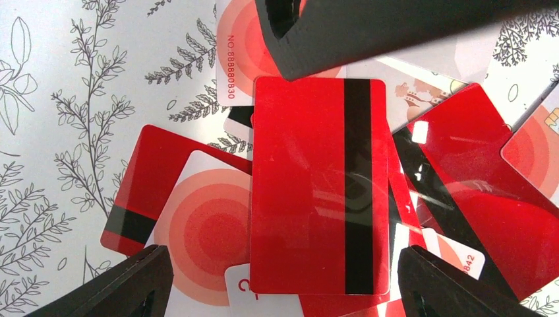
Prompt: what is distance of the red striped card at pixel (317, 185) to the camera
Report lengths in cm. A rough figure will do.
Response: Looks like 11cm.

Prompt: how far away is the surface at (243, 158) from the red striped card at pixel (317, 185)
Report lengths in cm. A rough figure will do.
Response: That's roughly 3cm.

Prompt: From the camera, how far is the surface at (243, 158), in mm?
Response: 118mm.

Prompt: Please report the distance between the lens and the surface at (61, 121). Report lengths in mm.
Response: Its depth is about 119mm.

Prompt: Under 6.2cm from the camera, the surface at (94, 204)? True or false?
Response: False.

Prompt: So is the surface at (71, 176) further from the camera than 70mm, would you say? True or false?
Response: True.

